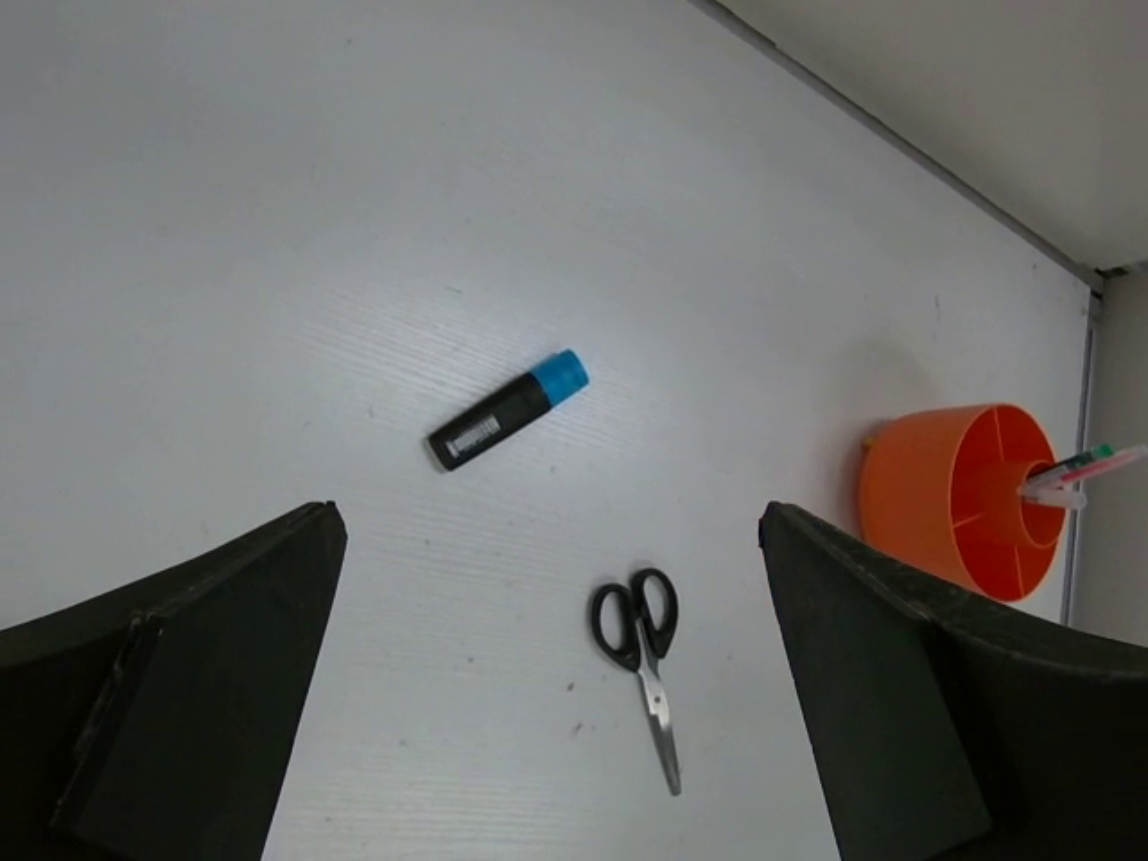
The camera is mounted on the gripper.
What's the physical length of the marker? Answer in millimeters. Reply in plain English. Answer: Probably 106 millimeters.
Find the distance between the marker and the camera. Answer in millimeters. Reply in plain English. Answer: The marker sits about 411 millimeters away.
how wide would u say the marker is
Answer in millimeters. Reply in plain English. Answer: It's about 26 millimeters across.
